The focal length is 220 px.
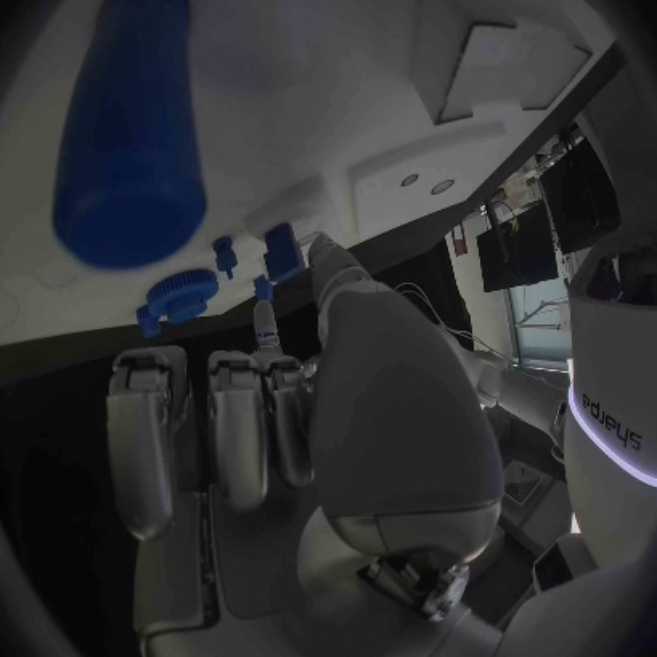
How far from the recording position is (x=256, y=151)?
7.2 centimetres

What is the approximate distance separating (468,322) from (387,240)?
158.5 cm

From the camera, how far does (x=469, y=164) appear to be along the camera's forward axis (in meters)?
0.128

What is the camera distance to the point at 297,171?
96 mm

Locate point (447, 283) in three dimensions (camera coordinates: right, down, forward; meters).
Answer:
(0.940, -0.285, 1.547)

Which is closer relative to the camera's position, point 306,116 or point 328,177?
point 306,116

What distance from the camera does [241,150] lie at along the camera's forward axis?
0.068 m

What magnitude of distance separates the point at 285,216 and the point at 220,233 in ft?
0.133

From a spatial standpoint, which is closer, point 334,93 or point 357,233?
point 334,93

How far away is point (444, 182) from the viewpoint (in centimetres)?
14.6

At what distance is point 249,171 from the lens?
81 mm

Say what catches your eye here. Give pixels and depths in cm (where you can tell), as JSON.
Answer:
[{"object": "large blue cylinder", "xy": [130, 116]}, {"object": "gear", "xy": [180, 291], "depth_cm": 13.2}]

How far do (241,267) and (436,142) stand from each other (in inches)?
6.68

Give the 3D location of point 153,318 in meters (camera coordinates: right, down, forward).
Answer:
(-0.148, -0.007, 0.146)

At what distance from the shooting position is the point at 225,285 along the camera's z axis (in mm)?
205

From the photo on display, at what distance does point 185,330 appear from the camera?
0.309 metres

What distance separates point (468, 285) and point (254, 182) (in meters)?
3.119

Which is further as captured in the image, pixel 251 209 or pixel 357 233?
pixel 357 233
